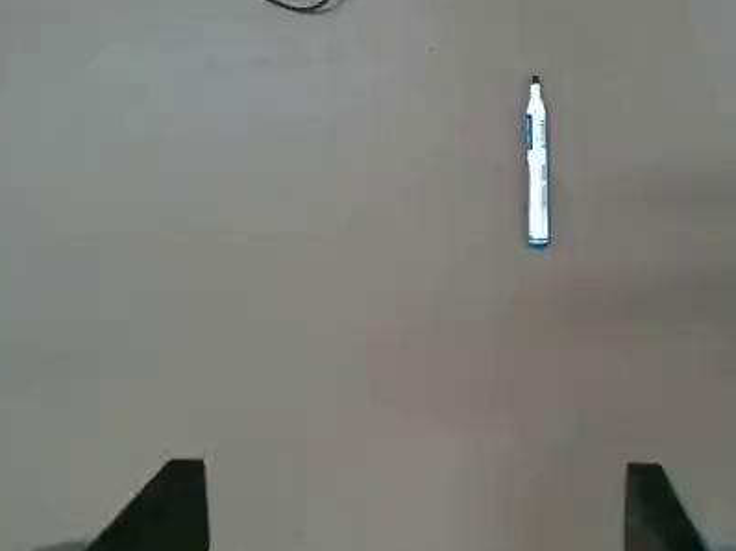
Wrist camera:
how far should the hand go to the side and up or down to be in front of the marker
[millimeters]
62 right / 100 up
If the hand keeps moving straight where it points, how far until the fingertips are level with the marker (millimeters)? Number only.
428
